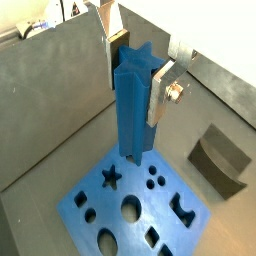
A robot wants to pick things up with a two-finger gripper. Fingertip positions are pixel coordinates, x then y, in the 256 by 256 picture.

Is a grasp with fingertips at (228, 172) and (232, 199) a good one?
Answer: Yes

